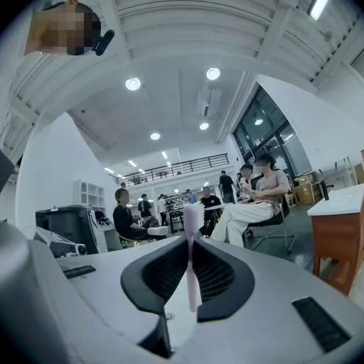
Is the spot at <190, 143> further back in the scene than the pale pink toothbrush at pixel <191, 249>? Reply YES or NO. YES.
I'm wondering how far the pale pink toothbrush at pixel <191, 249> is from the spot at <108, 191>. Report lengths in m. 4.120 meters.
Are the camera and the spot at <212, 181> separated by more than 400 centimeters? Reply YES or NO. YES.
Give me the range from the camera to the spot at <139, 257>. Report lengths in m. 0.068 meters.
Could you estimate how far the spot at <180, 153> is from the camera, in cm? 658.3 centimeters.
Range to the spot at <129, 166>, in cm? 664.8 centimeters.
